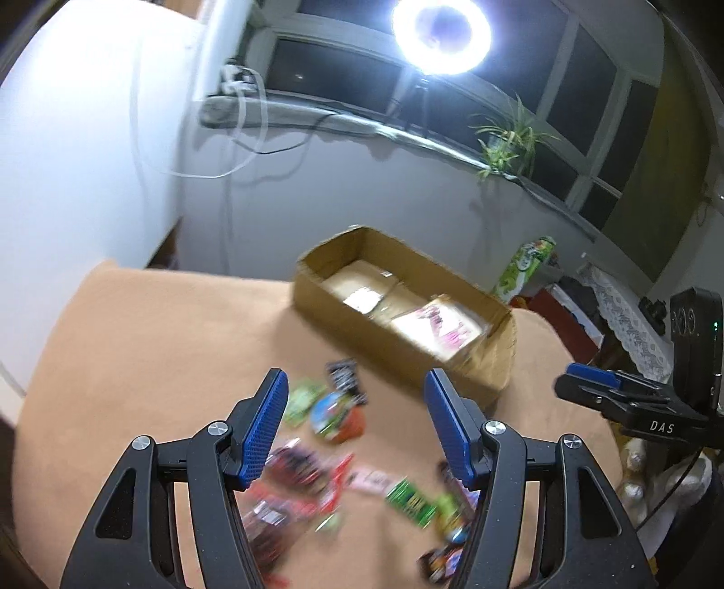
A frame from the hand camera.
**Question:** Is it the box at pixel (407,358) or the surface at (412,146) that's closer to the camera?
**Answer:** The box at pixel (407,358) is closer to the camera.

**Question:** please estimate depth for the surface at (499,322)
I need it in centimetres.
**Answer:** Its depth is about 36.4 centimetres.

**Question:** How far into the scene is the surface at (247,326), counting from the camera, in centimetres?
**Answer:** The camera is 28.6 centimetres from the surface at (247,326).

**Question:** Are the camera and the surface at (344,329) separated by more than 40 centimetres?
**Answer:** no

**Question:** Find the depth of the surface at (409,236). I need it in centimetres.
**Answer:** It's roughly 79.7 centimetres from the lens.

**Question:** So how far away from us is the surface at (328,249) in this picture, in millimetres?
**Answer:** Its depth is about 350 millimetres.

